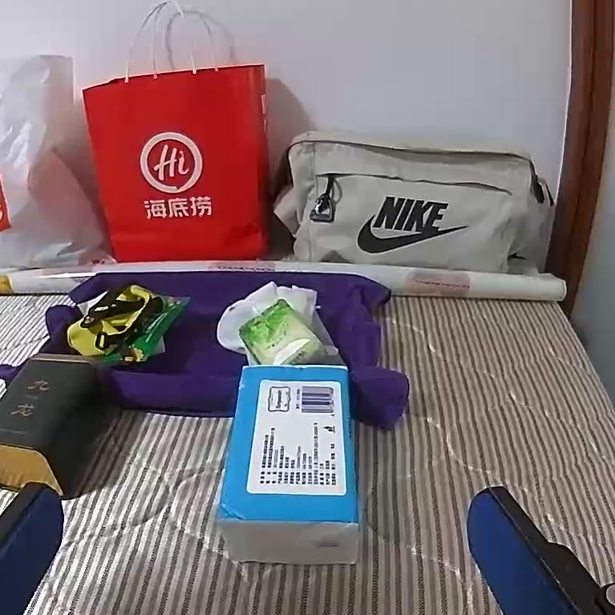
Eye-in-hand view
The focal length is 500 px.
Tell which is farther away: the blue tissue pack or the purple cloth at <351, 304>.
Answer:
purple cloth
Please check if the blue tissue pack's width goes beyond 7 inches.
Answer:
Nope.
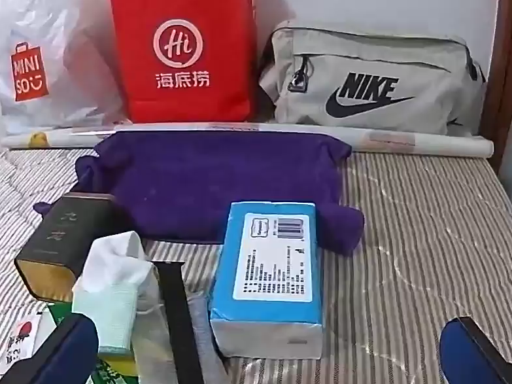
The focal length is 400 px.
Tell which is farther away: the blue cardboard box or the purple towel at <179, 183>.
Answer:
purple towel
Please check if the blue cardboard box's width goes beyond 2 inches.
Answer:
Yep.
